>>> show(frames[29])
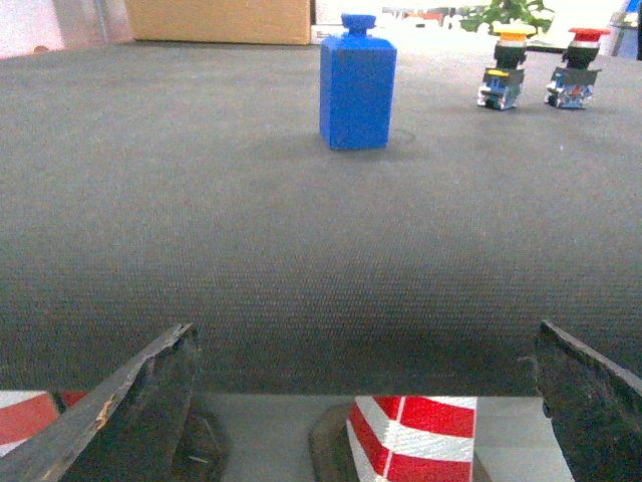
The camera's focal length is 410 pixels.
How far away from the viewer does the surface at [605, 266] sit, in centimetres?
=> 18.3
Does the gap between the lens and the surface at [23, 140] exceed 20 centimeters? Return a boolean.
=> True
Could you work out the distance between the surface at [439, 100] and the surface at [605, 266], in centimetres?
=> 32.0
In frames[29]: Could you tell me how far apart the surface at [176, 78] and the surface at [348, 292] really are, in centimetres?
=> 49.6
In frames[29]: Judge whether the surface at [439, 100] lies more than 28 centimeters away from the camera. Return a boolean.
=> True
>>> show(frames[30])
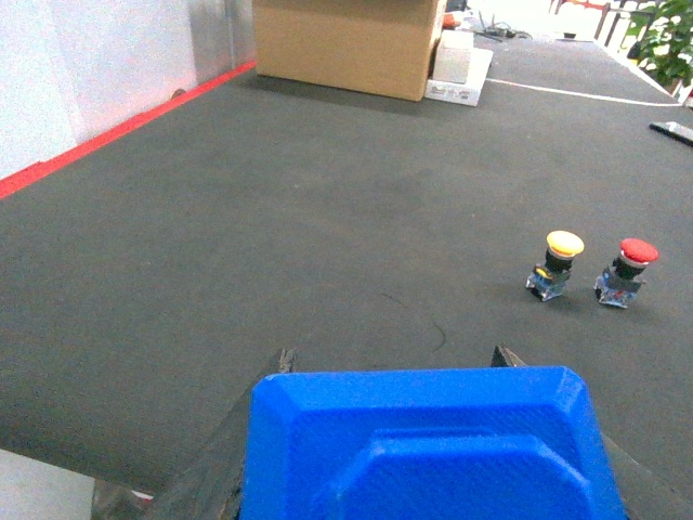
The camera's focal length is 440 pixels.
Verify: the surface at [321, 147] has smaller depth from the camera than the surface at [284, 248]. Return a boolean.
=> False
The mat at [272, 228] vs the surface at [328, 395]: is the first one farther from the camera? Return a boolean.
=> True
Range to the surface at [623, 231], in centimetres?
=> 67.4
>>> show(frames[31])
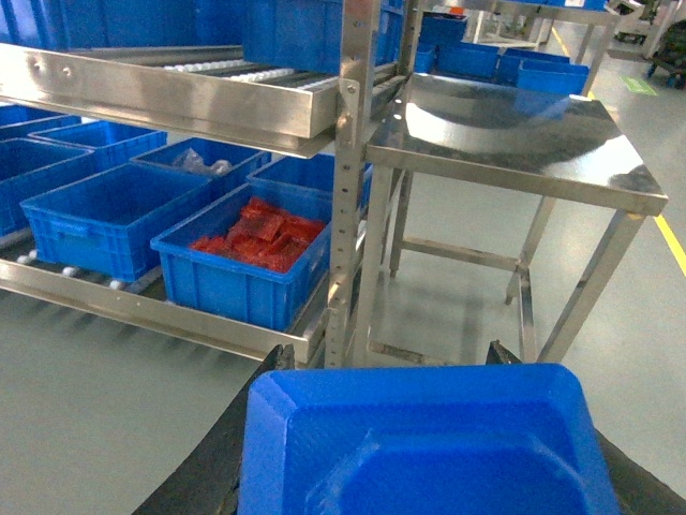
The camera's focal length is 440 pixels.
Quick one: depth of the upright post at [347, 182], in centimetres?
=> 85.2
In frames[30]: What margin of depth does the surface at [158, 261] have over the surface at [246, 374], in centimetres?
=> 12.0
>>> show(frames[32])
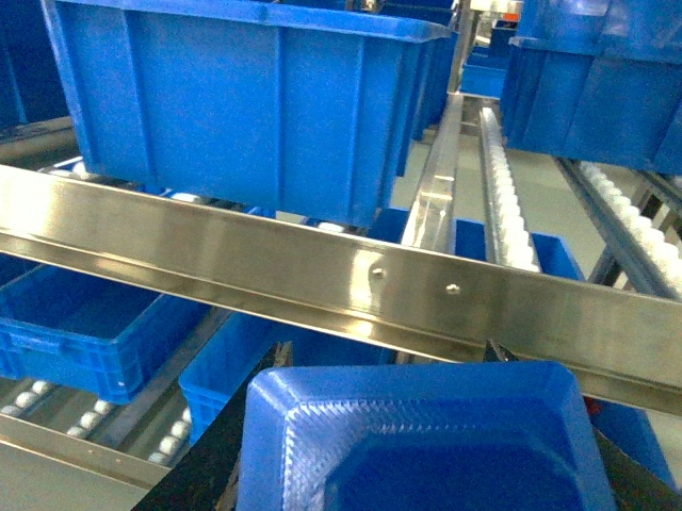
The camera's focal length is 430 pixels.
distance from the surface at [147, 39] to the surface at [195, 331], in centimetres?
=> 79.6
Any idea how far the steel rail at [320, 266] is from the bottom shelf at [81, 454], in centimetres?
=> 71.0
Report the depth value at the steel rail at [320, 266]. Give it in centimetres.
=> 34.5
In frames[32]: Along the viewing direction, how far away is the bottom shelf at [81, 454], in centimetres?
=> 76.8
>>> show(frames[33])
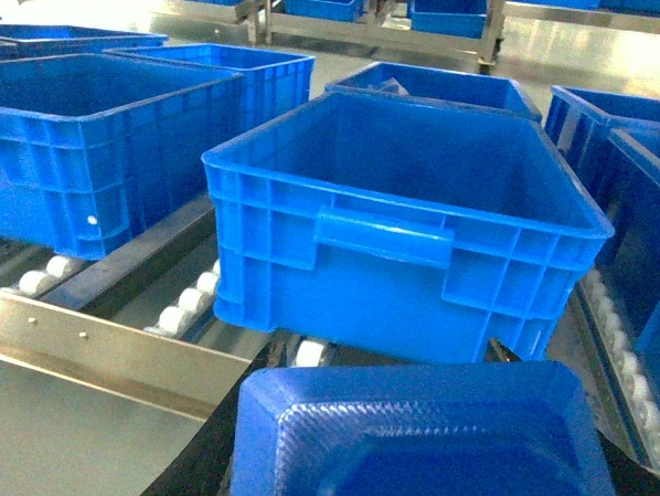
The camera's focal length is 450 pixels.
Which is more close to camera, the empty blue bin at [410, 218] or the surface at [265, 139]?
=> empty blue bin at [410, 218]
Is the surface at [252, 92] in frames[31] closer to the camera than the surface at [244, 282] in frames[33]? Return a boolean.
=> False
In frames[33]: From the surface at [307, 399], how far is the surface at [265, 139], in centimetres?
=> 42.4
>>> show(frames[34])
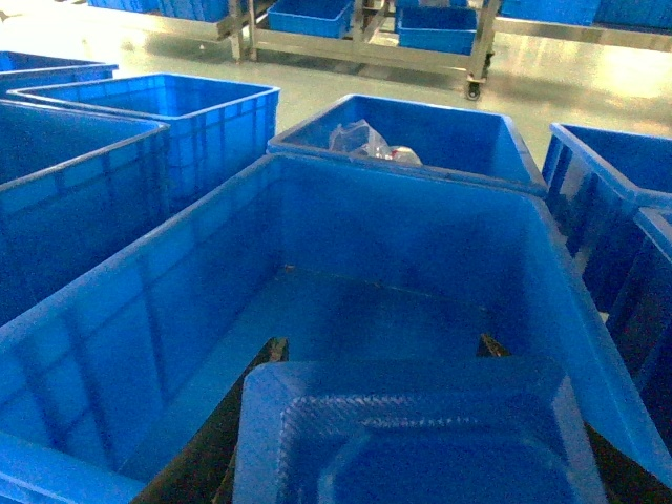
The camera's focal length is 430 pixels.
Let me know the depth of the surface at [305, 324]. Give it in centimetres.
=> 48.8
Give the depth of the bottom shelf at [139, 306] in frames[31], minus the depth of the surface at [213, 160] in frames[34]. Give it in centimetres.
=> 30.5
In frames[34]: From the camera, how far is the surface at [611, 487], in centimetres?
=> 6.2
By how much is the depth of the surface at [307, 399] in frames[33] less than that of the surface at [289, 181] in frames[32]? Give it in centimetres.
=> 31.3
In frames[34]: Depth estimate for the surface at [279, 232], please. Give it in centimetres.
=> 55.5
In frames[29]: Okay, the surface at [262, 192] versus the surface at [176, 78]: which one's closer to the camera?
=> surface at [262, 192]
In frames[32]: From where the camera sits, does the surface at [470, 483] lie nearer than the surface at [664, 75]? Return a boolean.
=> True
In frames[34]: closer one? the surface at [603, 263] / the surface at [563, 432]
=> surface at [563, 432]
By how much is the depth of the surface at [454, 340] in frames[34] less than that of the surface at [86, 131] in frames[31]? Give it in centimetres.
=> 132.0
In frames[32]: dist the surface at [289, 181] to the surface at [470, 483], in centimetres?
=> 35.0
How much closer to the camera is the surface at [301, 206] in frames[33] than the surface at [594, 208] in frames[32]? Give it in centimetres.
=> 23.9
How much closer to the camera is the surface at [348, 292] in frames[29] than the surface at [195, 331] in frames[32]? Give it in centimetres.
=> 86.5
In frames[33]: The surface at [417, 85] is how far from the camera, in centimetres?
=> 110.5
